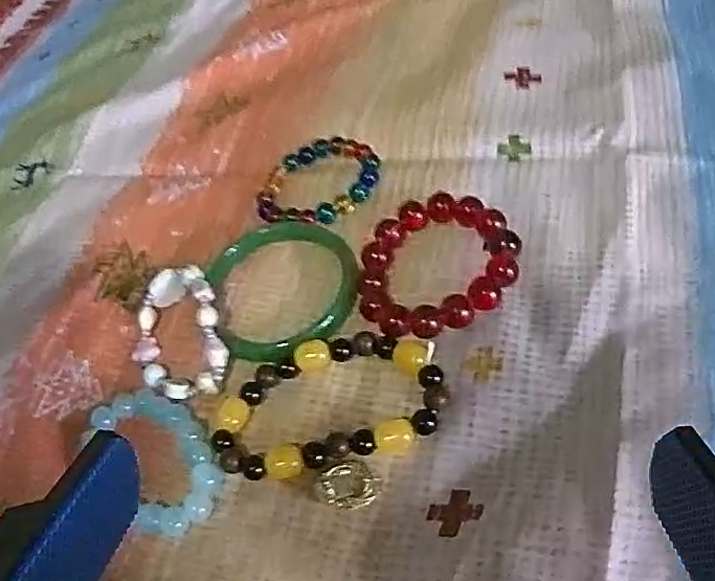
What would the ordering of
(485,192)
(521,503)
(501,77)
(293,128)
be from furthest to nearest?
1. (293,128)
2. (501,77)
3. (485,192)
4. (521,503)

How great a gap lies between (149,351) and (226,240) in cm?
7.0

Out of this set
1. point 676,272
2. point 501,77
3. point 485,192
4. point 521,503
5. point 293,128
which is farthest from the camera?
point 293,128

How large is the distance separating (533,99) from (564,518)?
8.31 inches

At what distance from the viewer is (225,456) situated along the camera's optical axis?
237 mm

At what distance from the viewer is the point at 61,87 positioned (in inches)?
19.40

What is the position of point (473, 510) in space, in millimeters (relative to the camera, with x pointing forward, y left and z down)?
(204, -38, 74)

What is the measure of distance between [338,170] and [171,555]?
0.201m

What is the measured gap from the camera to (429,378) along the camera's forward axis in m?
0.236

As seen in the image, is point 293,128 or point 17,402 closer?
point 17,402

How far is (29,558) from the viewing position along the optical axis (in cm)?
7.4

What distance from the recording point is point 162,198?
0.356 m

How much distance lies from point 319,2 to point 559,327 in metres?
0.328

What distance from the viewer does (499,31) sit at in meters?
0.360

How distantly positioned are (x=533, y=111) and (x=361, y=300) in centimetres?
13.4

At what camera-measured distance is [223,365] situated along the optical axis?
26.3 cm

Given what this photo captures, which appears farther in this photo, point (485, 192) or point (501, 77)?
point (501, 77)

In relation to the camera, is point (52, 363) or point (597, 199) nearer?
point (597, 199)

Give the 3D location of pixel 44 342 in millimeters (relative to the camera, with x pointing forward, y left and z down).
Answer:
(307, 163, 28)

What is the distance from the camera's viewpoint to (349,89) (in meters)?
0.366

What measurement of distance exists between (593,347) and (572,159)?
99mm

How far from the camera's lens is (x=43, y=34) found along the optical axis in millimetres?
598

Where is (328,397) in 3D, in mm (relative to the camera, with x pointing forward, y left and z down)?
(249, 12, 41)
